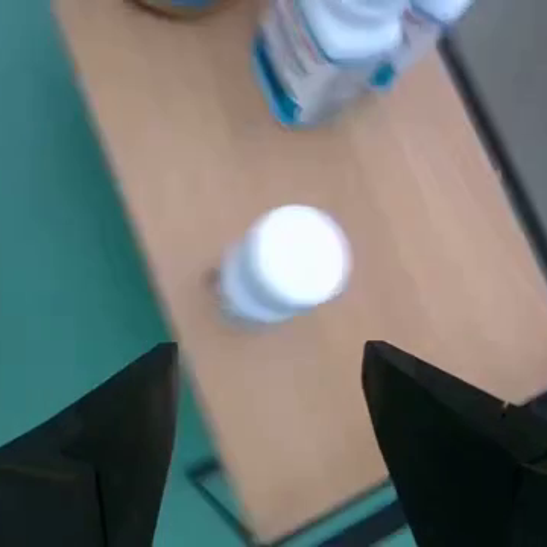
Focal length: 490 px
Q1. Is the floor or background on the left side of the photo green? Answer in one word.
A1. Yes

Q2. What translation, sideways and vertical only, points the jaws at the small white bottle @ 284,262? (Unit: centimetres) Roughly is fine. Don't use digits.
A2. Right one centimetre, up one centimetre

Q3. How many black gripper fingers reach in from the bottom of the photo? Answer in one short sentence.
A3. There are two black gripper fingers.

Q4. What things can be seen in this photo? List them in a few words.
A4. White-capped bottles, wooden surface, black gripper fingers

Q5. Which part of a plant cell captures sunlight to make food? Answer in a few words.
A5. The chloroplast

